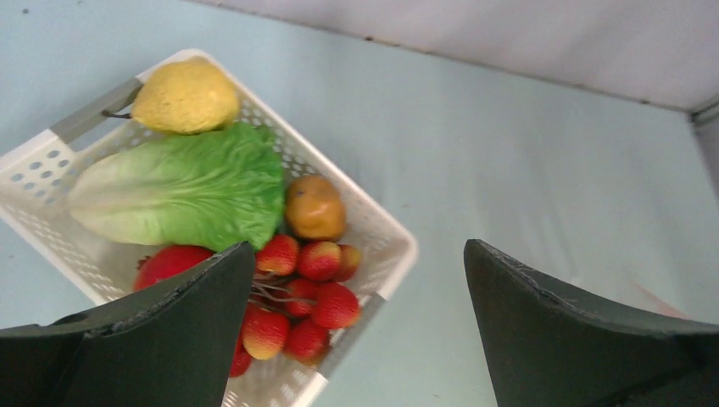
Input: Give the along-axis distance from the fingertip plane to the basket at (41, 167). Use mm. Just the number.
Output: 130
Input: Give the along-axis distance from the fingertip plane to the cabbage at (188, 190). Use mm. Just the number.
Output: 115
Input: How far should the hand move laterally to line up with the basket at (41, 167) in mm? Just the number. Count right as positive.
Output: -258
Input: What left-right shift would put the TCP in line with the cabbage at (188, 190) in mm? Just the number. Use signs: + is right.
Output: -137
